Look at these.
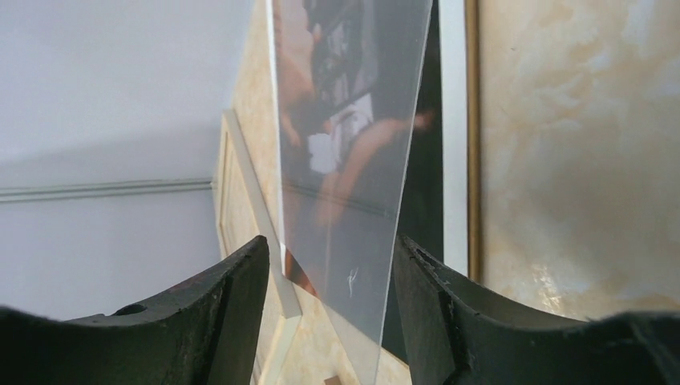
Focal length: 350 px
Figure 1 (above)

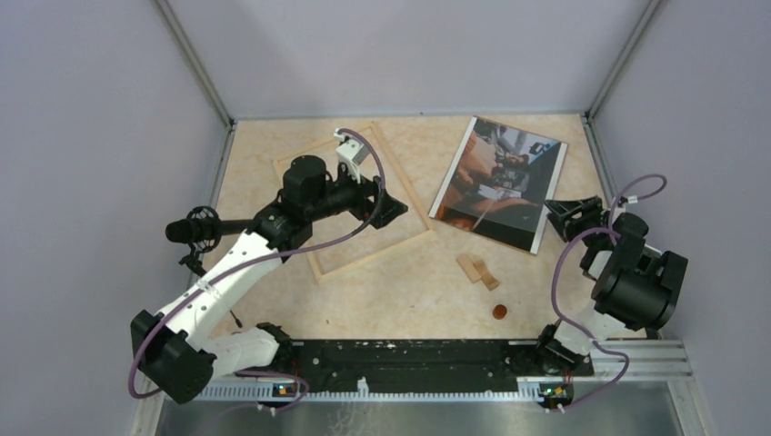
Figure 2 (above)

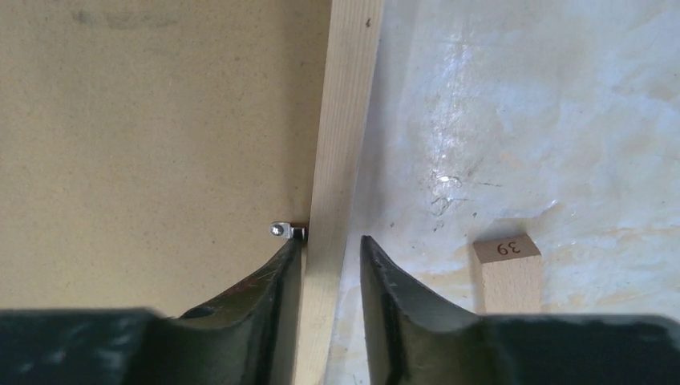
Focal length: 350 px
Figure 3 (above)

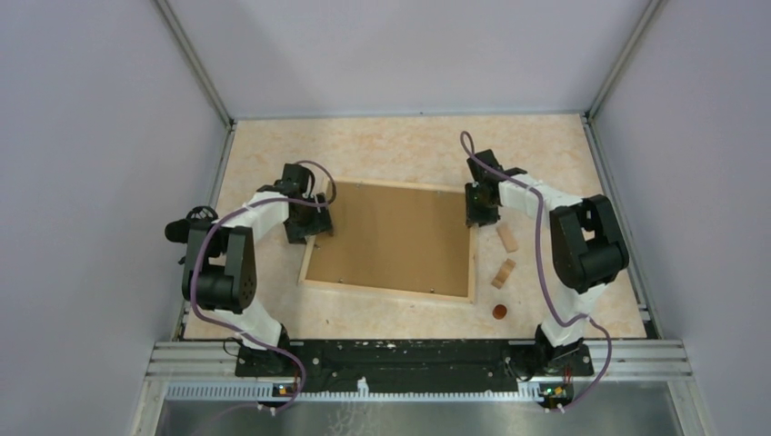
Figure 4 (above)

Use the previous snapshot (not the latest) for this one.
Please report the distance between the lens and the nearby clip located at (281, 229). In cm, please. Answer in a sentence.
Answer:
Relative to the camera, the nearby clip located at (281, 229) sits at a depth of 15.1 cm.
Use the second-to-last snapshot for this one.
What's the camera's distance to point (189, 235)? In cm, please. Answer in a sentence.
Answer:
From the lens, point (189, 235) is about 15.7 cm away.
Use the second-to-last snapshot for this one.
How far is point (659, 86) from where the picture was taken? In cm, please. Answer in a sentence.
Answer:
Along the camera's viewing axis, point (659, 86) is 12.0 cm out.
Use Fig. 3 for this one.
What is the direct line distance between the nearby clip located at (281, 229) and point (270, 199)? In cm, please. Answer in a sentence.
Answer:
The nearby clip located at (281, 229) and point (270, 199) sit about 1.5 cm from each other.
